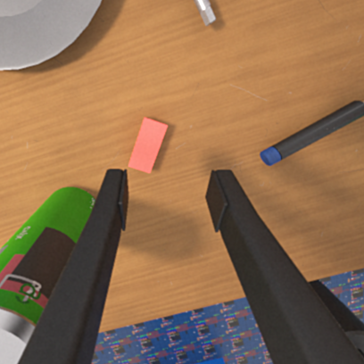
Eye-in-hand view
<question>Report the depth value at the block near column 147, row 145. Measure in cm. A rough figure will do. Reply in plain English.</question>
<answer>Estimated at 18 centimeters.</answer>
<question>From where the camera stands, is the can near column 7, row 295 or the point at column 186, row 342 closer? Reply in plain English.</question>
<answer>Looks like the can near column 7, row 295.</answer>
<question>does the camera sit more than 30 centimeters from the marker near column 318, row 130
Reply YES or NO.</question>
<answer>NO</answer>
<question>Please identify which of the point at column 208, row 321 and the point at column 302, row 11 is nearest the camera. Reply in plain English.</question>
<answer>The closer one is the point at column 302, row 11.</answer>
<question>Which object, the point at column 239, row 345 or the point at column 254, row 10, has more distance to the camera? Reply in plain English.</question>
<answer>I'd go with the point at column 239, row 345.</answer>
<question>Estimate the distance from the camera to the point at column 261, row 58. Measure in cm. A rough figure will do. Reply in plain English.</question>
<answer>About 19 centimeters from the camera.</answer>
<question>Could you estimate how far the point at column 232, row 2 is from the camera? Measure in cm. A rough figure will do. Reply in plain English.</question>
<answer>Somewhere near 17 centimeters.</answer>
<question>How far is the block near column 147, row 145 away from the point at column 208, row 321? Measure in cm. A rough figure will do. Reply in plain English.</question>
<answer>170 centimeters</answer>
